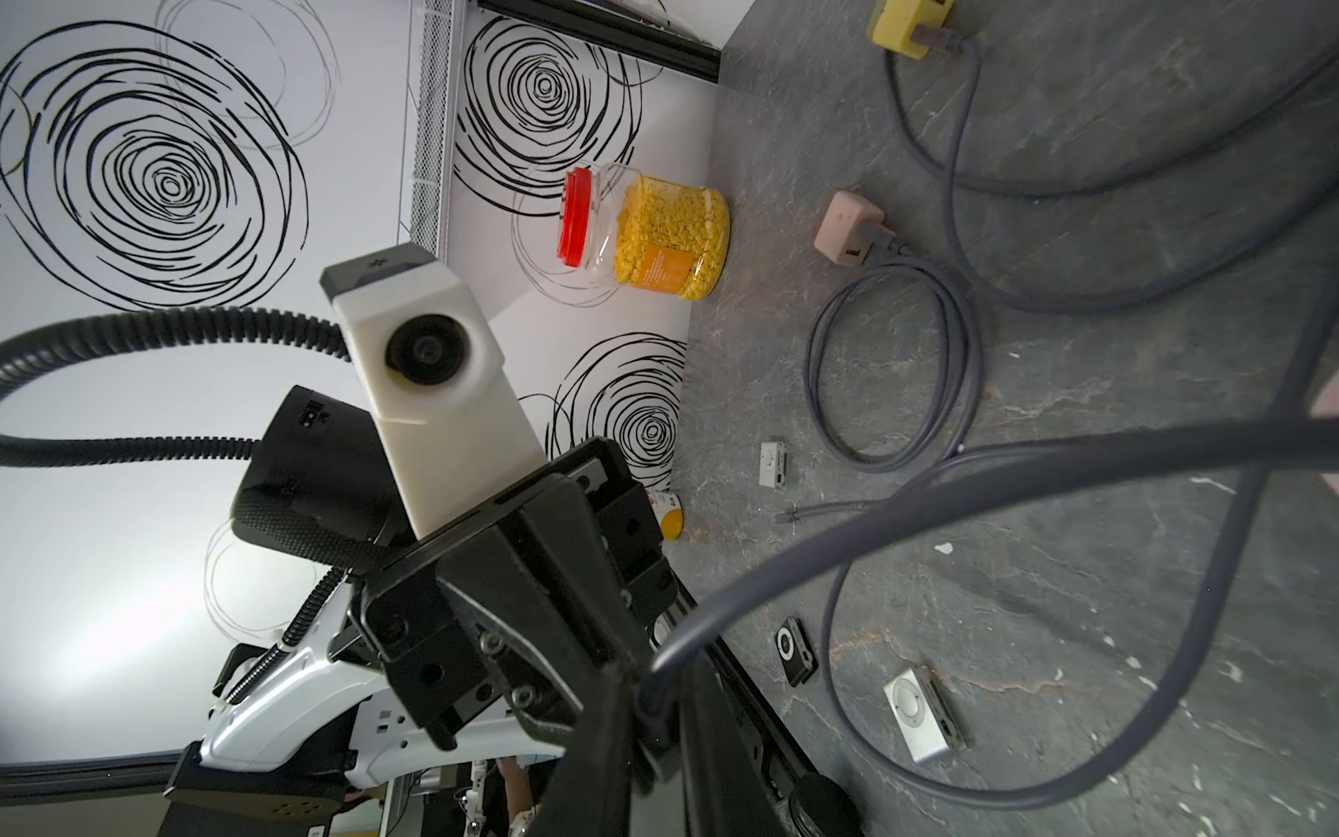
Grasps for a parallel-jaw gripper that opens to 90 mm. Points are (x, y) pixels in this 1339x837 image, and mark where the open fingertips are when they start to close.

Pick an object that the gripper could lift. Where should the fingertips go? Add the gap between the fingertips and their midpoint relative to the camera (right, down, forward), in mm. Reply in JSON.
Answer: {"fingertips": [[894, 732], [955, 691]], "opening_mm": 57, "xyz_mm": [153, 157, 267]}

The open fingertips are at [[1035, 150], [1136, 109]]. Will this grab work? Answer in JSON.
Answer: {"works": false, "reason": "misses"}

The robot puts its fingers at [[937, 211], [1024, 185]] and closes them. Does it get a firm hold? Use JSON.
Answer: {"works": true}

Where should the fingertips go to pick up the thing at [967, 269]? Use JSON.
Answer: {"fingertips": [[968, 298], [983, 126]]}

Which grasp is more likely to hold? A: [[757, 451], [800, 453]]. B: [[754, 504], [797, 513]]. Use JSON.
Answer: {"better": "A", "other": "misses"}

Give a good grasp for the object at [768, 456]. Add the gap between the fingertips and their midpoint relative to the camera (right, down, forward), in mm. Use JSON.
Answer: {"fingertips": [[759, 488], [796, 438]], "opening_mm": 74, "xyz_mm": [112, 41, 436]}

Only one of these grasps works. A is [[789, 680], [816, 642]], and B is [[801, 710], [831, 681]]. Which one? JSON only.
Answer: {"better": "A", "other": "misses"}

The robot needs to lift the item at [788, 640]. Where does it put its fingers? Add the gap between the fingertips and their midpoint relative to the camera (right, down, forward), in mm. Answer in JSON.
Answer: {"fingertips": [[783, 612], [812, 697]], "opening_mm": 63, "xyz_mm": [115, 179, 381]}

